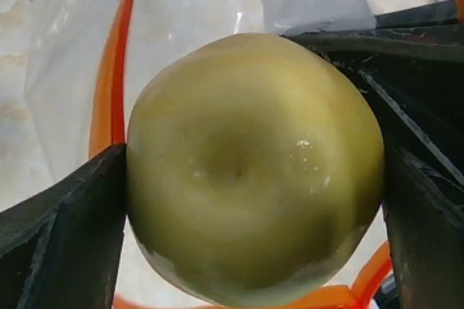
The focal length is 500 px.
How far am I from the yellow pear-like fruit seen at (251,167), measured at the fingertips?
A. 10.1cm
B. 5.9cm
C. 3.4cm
C.
